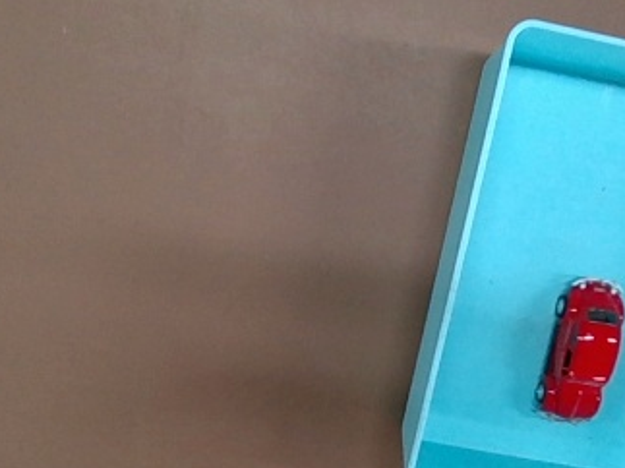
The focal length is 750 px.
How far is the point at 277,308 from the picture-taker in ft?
1.90

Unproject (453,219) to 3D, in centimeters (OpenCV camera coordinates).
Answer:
(10.0, -1.0, 53.3)

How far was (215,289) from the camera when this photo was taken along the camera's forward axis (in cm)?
57.7

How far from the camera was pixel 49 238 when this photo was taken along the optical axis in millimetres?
573

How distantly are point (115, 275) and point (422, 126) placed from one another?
0.847ft

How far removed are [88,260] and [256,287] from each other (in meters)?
0.13

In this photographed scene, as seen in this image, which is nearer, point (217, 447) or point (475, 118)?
point (475, 118)

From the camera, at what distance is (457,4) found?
0.55 meters

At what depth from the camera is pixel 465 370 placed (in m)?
0.58

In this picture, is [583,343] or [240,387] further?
[240,387]

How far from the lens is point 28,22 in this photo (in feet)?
1.82

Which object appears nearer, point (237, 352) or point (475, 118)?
point (475, 118)

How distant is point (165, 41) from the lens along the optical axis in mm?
555

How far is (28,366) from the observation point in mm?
585

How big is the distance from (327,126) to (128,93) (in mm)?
147

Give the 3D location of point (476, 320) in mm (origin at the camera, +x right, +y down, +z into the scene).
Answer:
(128, 68, 580)

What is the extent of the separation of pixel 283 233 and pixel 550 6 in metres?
0.25

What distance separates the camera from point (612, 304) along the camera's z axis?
550 millimetres

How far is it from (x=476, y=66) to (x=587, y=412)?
0.27m

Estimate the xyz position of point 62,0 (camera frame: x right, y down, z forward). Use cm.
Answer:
(-17.8, -16.5, 55.2)

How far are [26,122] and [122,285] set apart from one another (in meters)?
0.14
